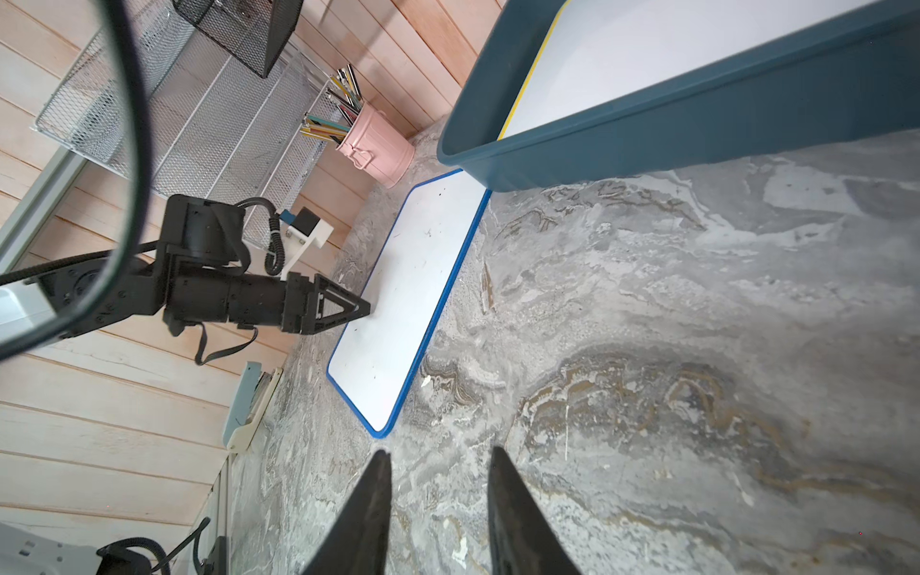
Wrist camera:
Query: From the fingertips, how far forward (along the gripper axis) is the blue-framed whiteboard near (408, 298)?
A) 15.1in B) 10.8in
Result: B) 10.8in
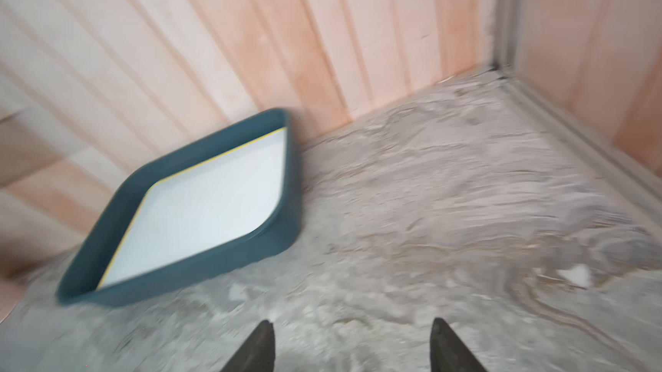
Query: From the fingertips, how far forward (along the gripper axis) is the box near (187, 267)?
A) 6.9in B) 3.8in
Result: A) 6.9in
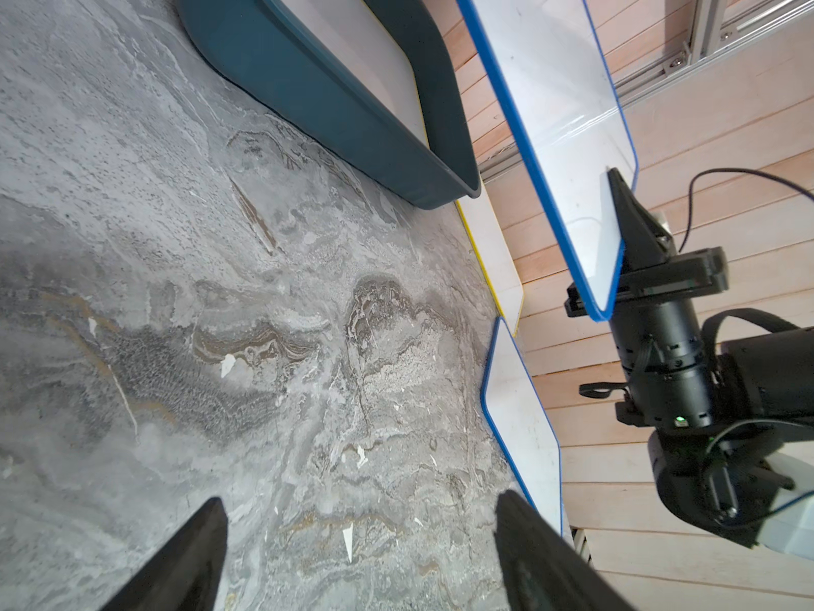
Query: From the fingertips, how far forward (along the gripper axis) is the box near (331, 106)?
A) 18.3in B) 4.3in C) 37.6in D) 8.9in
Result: D) 8.9in
